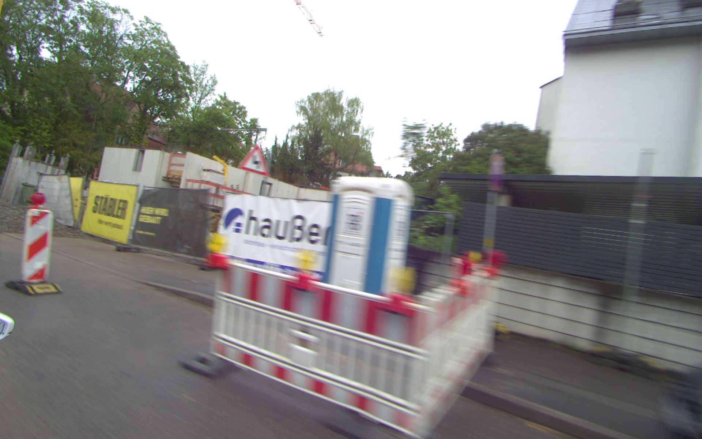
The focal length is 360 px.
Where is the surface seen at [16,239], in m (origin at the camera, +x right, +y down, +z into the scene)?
(-9.37, 0.27, 10.06)

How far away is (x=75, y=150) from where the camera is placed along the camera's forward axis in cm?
2796

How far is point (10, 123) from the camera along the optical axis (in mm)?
27208

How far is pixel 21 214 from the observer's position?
11711 millimetres

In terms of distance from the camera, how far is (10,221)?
11196 mm

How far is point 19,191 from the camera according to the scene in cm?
1785

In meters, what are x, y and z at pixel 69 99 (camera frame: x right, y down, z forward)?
(-20.80, -9.15, 26.50)

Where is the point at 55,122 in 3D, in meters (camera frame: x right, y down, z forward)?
(-23.04, -7.93, 27.94)

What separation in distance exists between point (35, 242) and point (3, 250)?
158 cm

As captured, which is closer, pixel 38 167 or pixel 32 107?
pixel 38 167

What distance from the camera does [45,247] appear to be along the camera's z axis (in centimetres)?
935

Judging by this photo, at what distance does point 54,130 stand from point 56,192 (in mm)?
20121

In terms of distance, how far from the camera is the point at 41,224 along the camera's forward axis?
1134 cm

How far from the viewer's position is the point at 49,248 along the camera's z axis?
9342 mm

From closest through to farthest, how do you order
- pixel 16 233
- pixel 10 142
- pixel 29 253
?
1. pixel 29 253
2. pixel 16 233
3. pixel 10 142

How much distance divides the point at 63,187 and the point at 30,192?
22.7 ft

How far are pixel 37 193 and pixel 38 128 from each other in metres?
13.0

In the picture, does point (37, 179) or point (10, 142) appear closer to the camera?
point (37, 179)

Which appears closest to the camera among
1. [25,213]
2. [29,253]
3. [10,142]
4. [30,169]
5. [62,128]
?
[29,253]

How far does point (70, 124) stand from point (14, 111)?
11.9 metres

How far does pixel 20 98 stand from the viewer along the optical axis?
23.8 m

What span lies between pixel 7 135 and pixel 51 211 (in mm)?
16327

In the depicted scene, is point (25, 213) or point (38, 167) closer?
point (25, 213)
